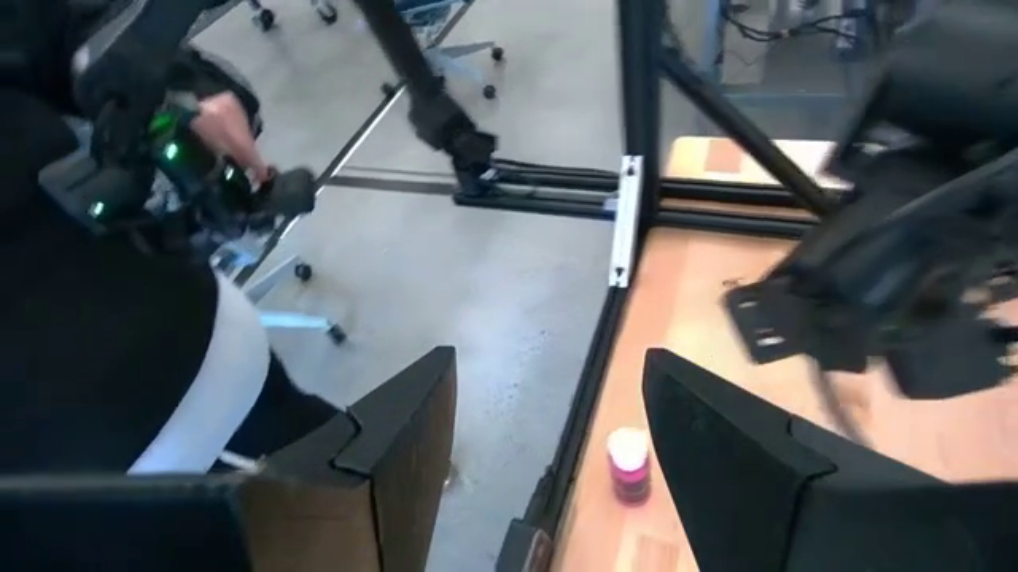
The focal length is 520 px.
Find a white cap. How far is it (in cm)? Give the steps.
Location: (627, 439)
Edge pixels: (628, 428), (628, 471)
Apparent size = 471 - 428 = 43 px
Actual size ≈ 3.2 cm
Distance = focal length * actual size / apparent size = 520 * 3.2 / 43 = 38.7 cm
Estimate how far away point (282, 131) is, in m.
2.861
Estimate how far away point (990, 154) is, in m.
0.215
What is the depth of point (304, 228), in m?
2.242
